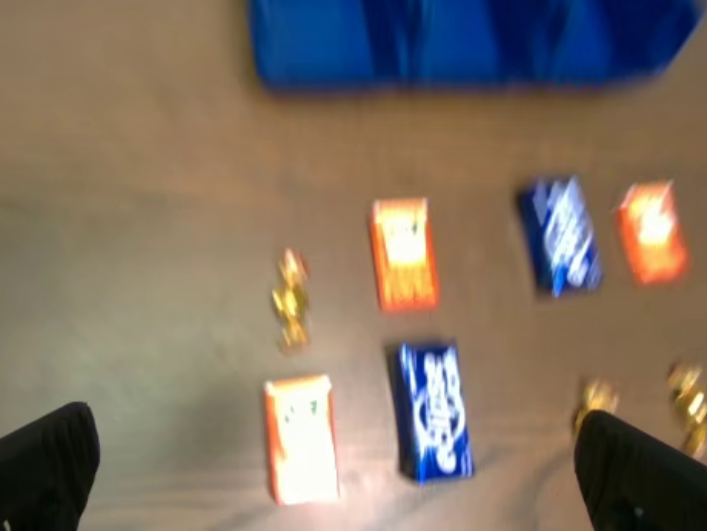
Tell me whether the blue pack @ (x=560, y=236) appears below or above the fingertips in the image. The blue pack @ (x=560, y=236) appears above the fingertips in the image.
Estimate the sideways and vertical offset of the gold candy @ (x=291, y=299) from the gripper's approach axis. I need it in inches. The gripper should go 1.4 inches left and 3.6 inches down.
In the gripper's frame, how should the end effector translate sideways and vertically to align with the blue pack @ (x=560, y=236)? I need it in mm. The sideways and vertical offset from the gripper's axis to the blue pack @ (x=560, y=236) is 145 millimeters right and 67 millimeters down.
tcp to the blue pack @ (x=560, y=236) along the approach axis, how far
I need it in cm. It's 25.1 centimeters.
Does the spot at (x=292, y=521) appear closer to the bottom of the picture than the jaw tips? Yes.
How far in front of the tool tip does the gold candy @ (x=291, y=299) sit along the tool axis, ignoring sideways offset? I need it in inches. That'd be 7.7 inches.
